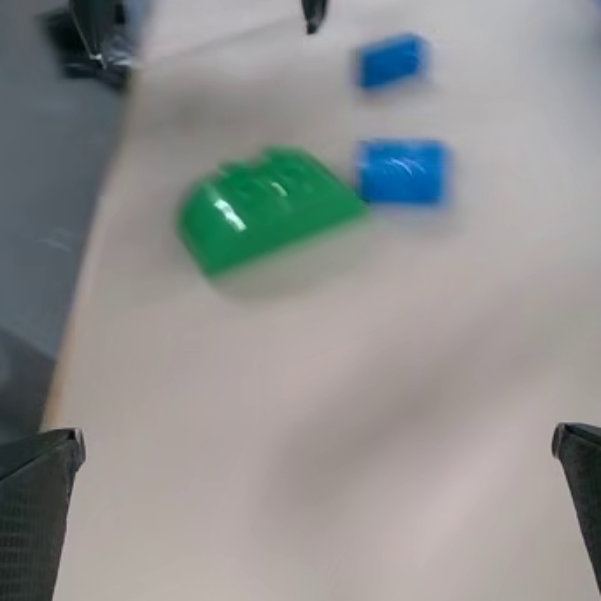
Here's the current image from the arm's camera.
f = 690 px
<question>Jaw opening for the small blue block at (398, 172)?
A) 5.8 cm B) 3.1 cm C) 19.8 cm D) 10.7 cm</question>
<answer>B</answer>
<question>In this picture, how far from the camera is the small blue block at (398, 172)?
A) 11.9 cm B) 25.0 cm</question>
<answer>B</answer>
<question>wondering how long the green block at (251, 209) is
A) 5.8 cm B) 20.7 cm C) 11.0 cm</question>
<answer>A</answer>
